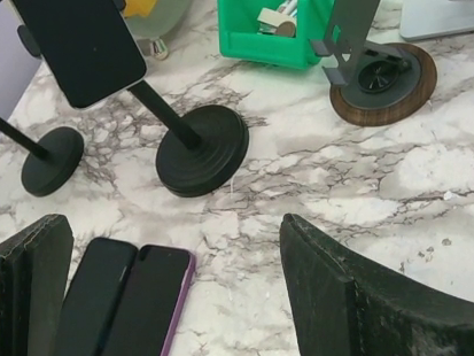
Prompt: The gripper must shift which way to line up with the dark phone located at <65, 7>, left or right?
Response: Left

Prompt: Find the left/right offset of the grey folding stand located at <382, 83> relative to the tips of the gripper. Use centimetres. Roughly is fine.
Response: 18 centimetres right

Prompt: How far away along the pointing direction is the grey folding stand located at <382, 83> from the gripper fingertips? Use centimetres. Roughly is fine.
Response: About 24 centimetres

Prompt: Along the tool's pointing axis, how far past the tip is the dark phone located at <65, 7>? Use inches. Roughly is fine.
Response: About 9 inches

